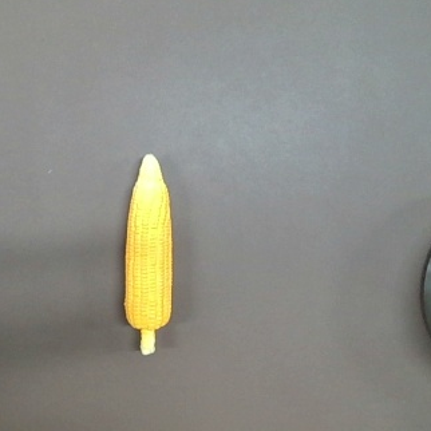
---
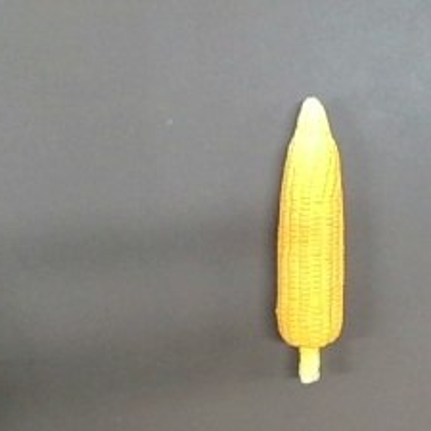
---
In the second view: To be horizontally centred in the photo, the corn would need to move left.
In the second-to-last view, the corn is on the left.
